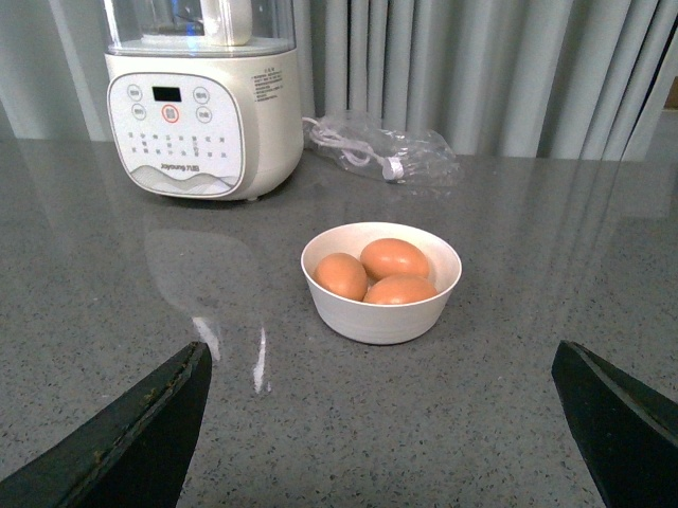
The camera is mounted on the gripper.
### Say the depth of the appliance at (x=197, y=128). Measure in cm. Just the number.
43.9

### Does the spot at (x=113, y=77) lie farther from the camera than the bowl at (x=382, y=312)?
yes

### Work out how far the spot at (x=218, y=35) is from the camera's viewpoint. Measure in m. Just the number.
0.432

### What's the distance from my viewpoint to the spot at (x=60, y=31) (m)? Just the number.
0.669

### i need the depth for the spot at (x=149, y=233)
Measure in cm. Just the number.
45.0

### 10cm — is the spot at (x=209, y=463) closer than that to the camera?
no

